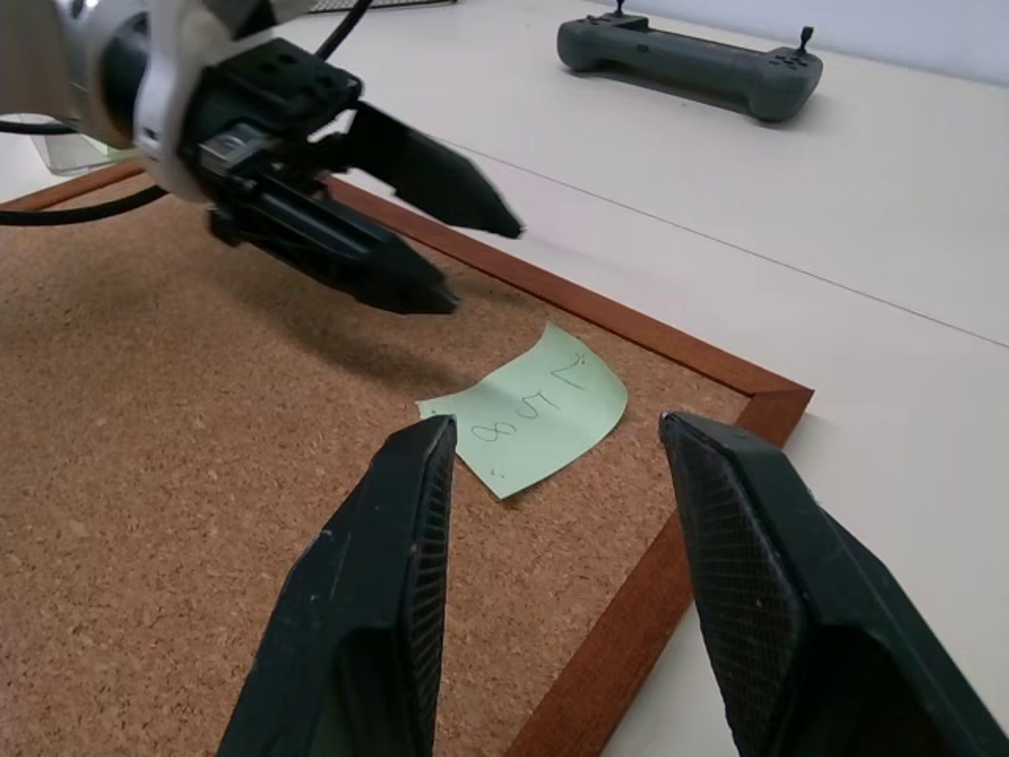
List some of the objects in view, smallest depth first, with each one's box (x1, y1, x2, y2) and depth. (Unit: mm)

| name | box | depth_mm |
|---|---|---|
| cork board | [0, 186, 809, 757] | 226 |
| green sticky note | [418, 325, 627, 498] | 227 |
| gray handheld controller | [557, 13, 823, 121] | 436 |

